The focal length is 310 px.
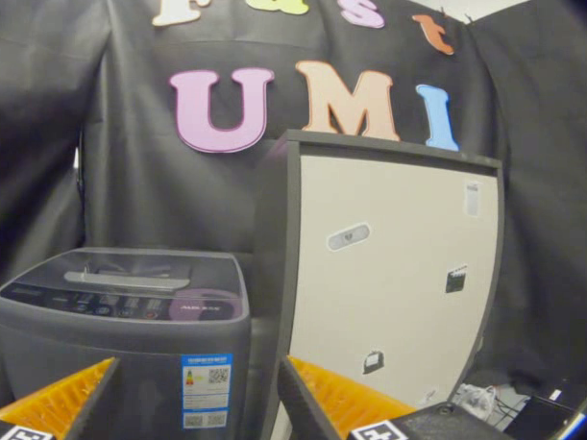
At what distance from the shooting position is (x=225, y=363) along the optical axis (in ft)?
1.084

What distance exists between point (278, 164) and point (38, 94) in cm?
57.9

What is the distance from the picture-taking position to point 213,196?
0.803m

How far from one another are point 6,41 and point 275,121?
2.394ft

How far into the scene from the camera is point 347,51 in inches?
34.90

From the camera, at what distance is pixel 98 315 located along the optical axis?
0.925 ft

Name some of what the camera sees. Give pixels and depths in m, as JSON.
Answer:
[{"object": "tall cabinet", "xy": [392, 280], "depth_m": 0.387}, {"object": "washing machine", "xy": [131, 376], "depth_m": 0.284}]

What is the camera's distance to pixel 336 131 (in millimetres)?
857

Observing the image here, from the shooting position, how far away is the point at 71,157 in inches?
25.24

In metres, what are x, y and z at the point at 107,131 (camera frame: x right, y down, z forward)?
(-0.469, -0.279, 0.689)

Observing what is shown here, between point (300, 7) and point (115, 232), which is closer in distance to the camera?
point (115, 232)

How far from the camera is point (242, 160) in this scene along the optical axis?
821mm

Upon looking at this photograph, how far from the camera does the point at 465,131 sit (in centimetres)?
99.0

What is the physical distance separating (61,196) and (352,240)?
0.675m

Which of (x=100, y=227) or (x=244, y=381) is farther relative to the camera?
(x=100, y=227)

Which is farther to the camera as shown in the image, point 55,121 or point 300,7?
point 300,7

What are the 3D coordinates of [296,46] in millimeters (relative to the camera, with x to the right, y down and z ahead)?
(49, -615, 849)

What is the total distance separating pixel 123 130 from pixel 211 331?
27.15 inches
